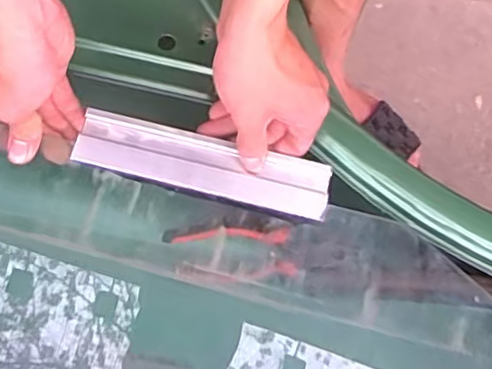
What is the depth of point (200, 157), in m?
0.48
